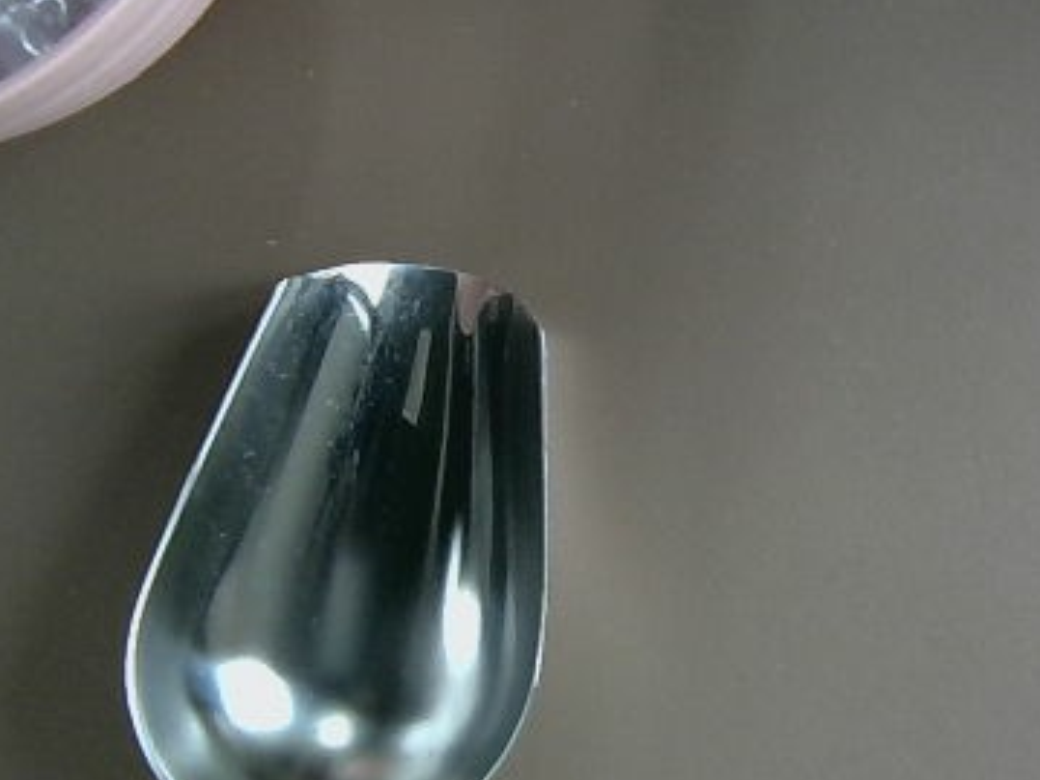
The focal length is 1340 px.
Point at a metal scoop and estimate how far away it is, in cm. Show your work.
Pixel: (360, 558)
Edges: (140, 592), (509, 748)
Size in pixels = sqrt((509 - 140)**2 + (748 - 592)**2) = 401 px
Physical size ~ 9.6 cm
Depth = focal length * physical size / size in pixels = 1340 * 9.6 / 401 = 32.1 cm
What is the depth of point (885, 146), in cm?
36.0
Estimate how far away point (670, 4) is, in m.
0.362
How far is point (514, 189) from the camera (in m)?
0.361
